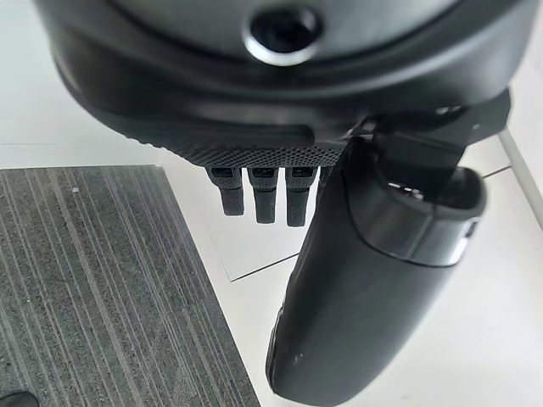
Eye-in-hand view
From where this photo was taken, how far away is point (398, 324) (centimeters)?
6.2

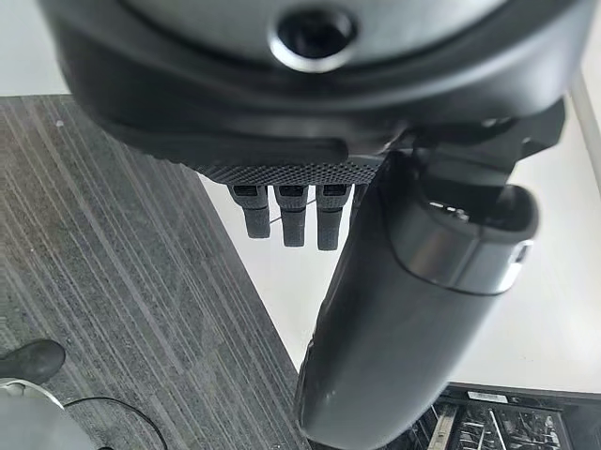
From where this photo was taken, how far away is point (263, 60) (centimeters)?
4.5

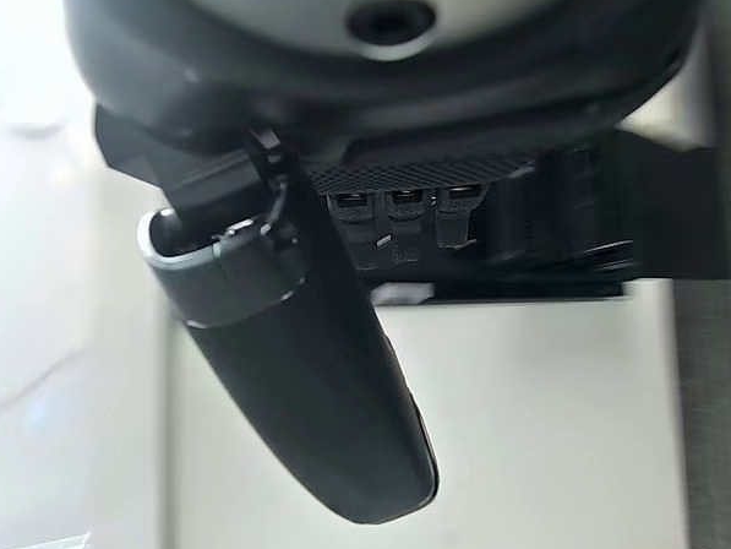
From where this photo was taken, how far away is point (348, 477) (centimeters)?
8.4

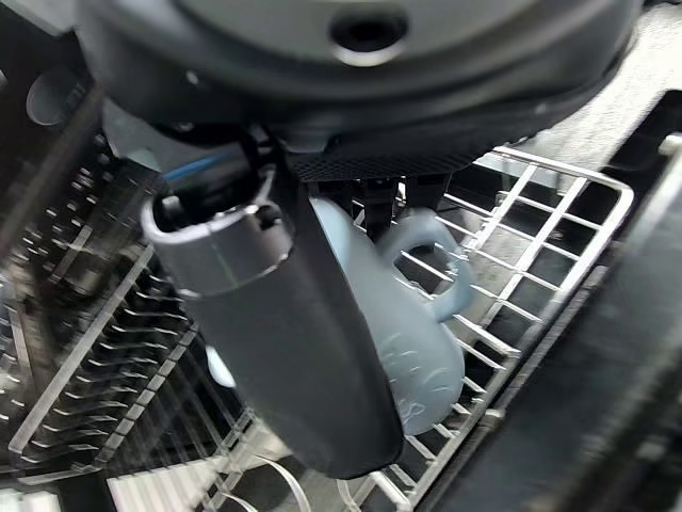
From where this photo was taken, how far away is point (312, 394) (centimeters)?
7.3

